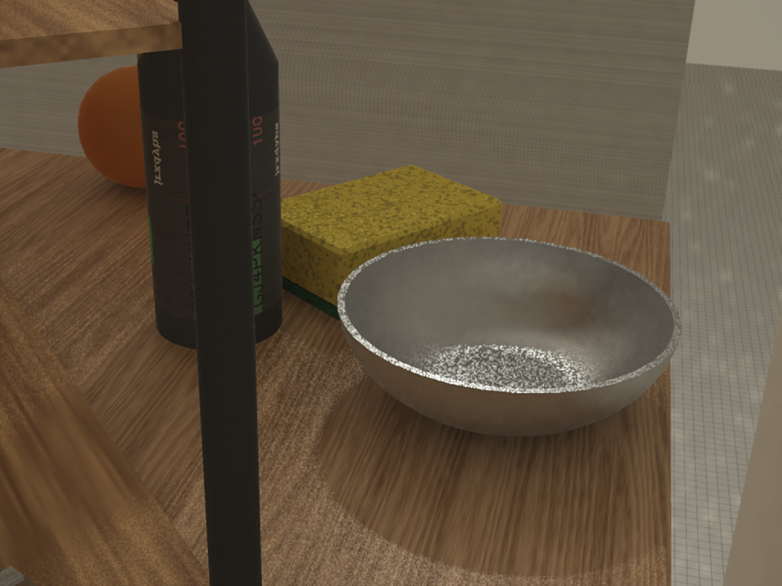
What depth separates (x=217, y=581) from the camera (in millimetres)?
317

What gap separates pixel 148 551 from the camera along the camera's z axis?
0.357 m

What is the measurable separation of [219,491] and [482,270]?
0.237 m

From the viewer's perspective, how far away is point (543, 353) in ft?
1.602

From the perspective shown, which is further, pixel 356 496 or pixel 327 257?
pixel 327 257

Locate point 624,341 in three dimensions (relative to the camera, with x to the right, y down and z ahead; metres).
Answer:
(0.101, 0.021, 0.472)

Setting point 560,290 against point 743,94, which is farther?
point 743,94

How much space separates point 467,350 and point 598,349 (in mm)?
58

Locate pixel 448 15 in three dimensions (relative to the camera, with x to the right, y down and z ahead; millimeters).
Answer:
(50, -241, 943)

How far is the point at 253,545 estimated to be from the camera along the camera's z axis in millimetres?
313

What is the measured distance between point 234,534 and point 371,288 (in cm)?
18.9

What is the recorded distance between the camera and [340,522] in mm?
383

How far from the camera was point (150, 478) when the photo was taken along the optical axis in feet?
1.322

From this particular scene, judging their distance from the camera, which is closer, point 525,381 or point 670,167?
point 525,381

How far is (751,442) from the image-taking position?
82.62 inches

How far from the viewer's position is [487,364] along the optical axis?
0.479m

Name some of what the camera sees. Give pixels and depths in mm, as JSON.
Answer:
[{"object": "sponge", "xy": [373, 226], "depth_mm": 530}]

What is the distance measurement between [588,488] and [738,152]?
3512mm
